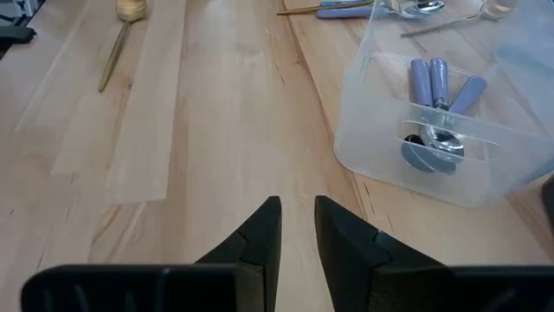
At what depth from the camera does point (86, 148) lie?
233mm

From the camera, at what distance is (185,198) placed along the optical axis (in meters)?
0.206

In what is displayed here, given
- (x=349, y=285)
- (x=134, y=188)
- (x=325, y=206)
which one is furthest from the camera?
(x=134, y=188)

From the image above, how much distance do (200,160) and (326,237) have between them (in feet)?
0.512

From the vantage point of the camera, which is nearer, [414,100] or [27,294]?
[27,294]

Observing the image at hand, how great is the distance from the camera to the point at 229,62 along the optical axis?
1.018 ft

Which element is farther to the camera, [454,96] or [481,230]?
[454,96]

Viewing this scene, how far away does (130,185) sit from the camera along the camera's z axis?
212mm

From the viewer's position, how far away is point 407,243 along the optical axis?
0.187m

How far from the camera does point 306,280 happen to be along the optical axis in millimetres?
172

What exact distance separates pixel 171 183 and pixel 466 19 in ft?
1.413

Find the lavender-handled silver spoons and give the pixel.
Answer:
(437, 109)

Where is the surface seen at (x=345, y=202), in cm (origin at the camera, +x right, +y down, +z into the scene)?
(5.2, 3.3, 20.6)

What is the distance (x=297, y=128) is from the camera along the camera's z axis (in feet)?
0.822

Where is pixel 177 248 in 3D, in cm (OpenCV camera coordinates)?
(-6.4, 5.9, 18.3)

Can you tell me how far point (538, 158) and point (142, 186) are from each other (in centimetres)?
25.0

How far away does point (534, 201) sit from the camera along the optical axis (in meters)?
0.208

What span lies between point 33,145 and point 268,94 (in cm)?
20.9
